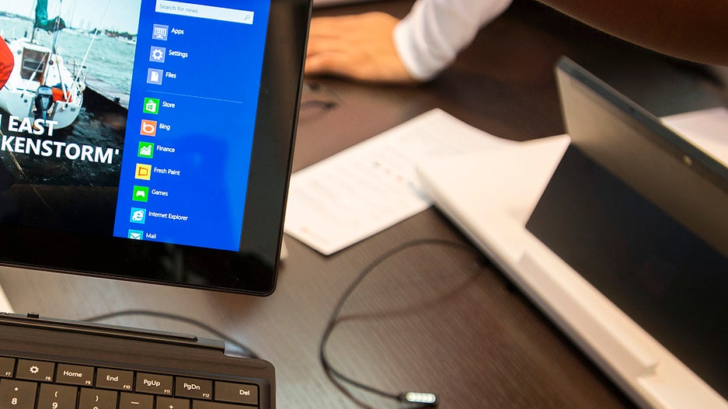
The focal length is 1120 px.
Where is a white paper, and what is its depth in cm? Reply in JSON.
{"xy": [374, 181], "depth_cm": 73.6}
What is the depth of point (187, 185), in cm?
52.0
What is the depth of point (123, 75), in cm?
51.4
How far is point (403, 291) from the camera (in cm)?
66.4
